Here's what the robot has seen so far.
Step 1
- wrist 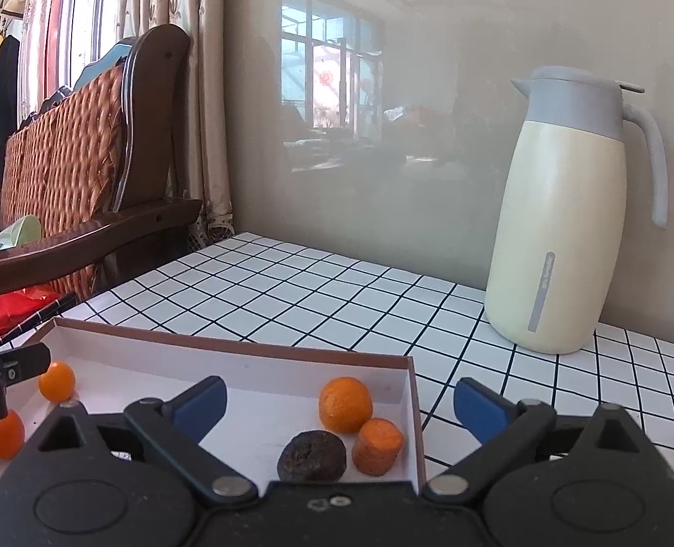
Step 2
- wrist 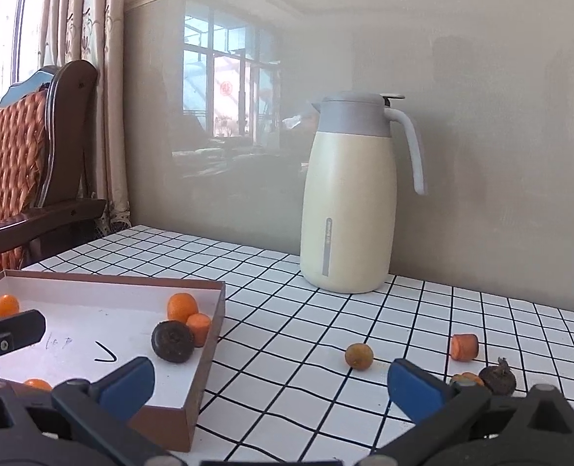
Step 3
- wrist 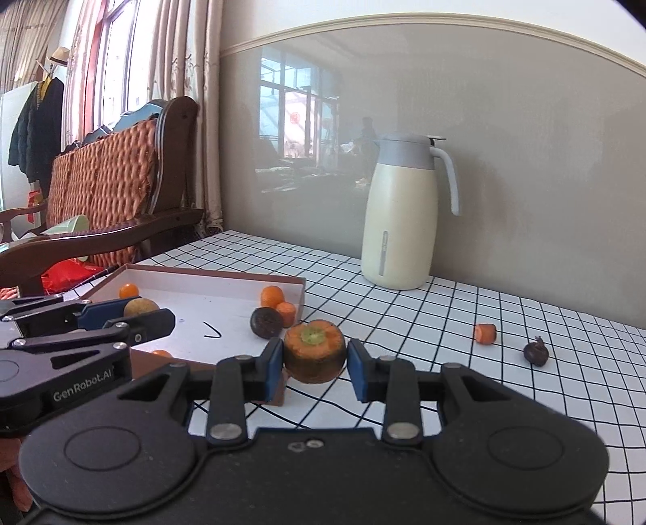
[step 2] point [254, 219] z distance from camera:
699 mm.
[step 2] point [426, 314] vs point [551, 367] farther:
Point [426, 314].
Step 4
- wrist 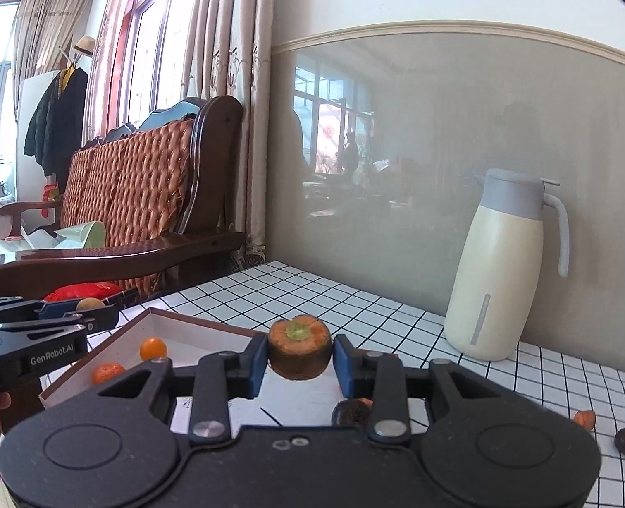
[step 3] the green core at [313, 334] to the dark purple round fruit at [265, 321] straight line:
246 mm.
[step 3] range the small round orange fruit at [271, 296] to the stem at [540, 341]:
389 mm.
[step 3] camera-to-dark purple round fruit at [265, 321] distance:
376 mm.
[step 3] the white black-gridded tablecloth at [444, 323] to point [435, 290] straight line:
120 mm.
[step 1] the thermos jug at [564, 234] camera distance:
276 mm.
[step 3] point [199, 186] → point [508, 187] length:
805 mm.
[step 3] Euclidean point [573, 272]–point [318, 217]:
605 mm.
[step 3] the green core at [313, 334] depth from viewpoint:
141 mm.
